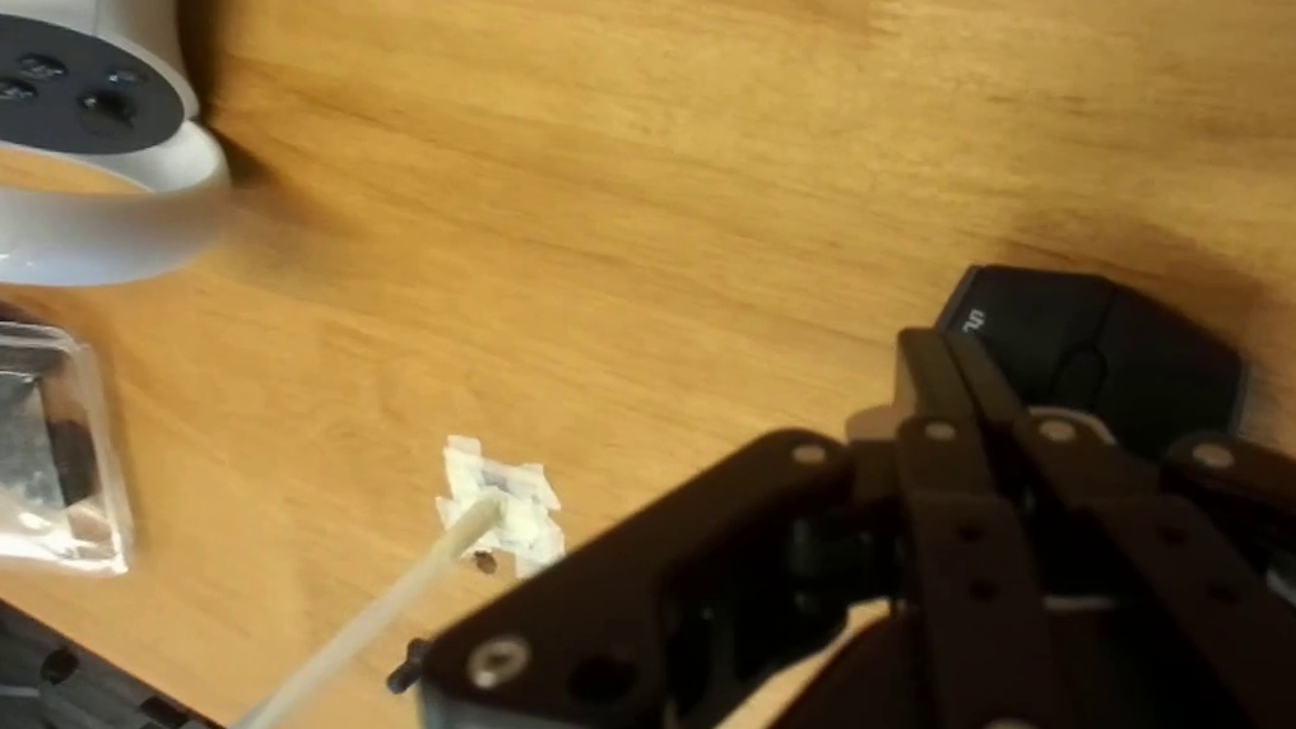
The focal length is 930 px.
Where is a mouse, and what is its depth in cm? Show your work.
Location: (1124, 361)
Opposite edges: (956, 288), (1240, 421)
Apparent span = sqrt((1240 - 956)^2 + (421 - 288)^2) = 314 px
Actual span ≈ 5.7 cm
Distance from the camera = focal length * actual span / apparent span = 930 * 5.7 / 314 = 16.9 cm
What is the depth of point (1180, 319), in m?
0.18
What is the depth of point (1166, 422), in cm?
17.1
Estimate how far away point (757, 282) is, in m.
0.22
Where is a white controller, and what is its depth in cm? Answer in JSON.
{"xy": [66, 246], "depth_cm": 22.3}
